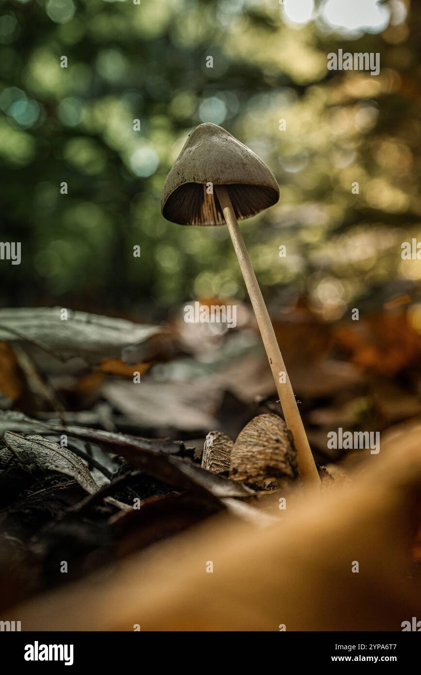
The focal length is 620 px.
**Question:** Determine the physical width of the mushroom seen at (225, 209). Use inches. No need to be exact. Format: JSON
**Answer:** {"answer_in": 1}

**Question:** So how far away from us is the dried seed pod seen at (264, 454) in this picture in inches? No need to be exact. Format: JSON
**Answer:** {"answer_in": 5}

**Question:** In the real world, how long is the mushroom seen at (225, 209) in inches? No need to be exact. Format: JSON
**Answer:** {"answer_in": 3}

**Question:** Please tell me how long the mushroom stem seen at (271, 345) is. Use inches. No need to be exact. Format: JSON
**Answer:** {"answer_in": 3}

